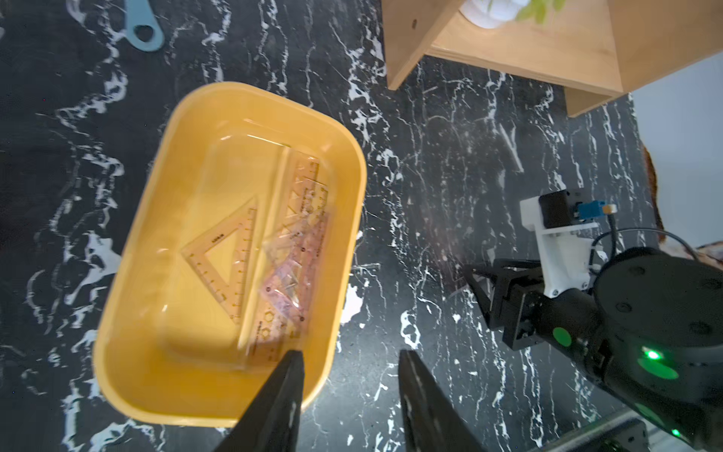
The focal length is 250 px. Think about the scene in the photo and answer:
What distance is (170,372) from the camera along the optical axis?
0.689 ft

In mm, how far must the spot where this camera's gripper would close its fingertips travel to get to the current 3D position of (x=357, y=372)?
212

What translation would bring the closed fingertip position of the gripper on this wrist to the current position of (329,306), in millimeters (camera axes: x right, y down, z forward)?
(-22, 22, 135)

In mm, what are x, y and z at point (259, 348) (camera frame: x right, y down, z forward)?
(-91, 116, 245)

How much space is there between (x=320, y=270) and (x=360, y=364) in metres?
0.110

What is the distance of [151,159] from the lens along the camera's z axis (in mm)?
240

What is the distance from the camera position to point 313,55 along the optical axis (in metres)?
0.303

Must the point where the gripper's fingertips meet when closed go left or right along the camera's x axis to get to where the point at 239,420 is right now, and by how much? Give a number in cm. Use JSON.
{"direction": "left", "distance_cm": 2.9}

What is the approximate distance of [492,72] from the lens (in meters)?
0.395

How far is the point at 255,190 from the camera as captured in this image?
0.854 feet

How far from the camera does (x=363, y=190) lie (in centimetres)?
23.3

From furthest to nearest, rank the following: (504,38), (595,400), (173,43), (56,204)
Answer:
(595,400) > (504,38) > (173,43) > (56,204)

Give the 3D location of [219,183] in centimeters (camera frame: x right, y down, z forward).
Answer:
(-13.2, -3.5, 25.1)

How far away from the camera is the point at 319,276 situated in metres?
0.268

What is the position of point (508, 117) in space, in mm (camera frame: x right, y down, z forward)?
(246, -152, 397)

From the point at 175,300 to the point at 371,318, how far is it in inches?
7.69

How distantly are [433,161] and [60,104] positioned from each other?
0.388m

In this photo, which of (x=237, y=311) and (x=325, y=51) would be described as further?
(x=325, y=51)

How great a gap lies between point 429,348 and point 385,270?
0.107 meters

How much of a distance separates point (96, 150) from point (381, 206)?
282 mm

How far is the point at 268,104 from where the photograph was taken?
22.0 cm

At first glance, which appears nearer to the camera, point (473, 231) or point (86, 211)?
point (86, 211)

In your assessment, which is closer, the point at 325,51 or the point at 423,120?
the point at 325,51

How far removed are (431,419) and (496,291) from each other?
0.252m

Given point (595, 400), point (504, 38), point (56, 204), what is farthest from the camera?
point (595, 400)

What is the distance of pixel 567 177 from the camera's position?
0.425 m

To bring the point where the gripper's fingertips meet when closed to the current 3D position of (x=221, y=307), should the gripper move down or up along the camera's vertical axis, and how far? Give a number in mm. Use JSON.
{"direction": "down", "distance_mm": 27}
